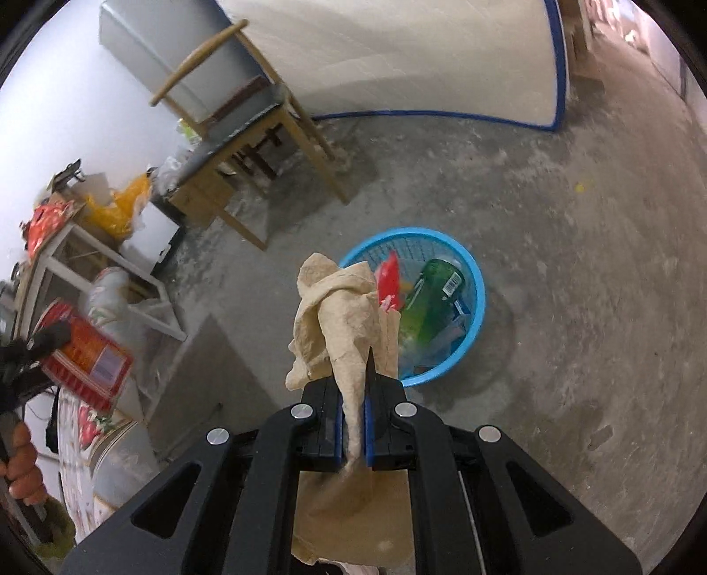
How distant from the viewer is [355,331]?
94 mm

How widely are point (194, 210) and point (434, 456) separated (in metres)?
1.52

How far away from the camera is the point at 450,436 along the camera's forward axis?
2.48 inches

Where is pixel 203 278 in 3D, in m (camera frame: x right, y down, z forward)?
(-0.654, -0.061, 1.085)

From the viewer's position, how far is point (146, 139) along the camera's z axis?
4.429 ft

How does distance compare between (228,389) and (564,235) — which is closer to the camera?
(564,235)

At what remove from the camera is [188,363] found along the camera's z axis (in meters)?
0.88

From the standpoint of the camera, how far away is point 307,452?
2.46 inches

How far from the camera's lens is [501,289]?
20.24 inches

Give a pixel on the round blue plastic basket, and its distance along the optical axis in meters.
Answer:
(475, 310), 0.323 meters

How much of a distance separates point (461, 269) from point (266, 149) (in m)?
1.48

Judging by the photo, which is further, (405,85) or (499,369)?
(405,85)

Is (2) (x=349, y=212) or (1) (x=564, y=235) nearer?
(1) (x=564, y=235)

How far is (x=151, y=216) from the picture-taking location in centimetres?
129.0

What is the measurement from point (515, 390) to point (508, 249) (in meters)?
0.31

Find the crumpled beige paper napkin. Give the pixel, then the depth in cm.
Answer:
(345,319), 9.8 cm

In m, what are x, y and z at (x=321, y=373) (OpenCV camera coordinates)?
(-0.011, 0.030, 0.099)

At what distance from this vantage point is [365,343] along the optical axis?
3.63 inches

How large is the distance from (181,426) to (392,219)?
1.01m
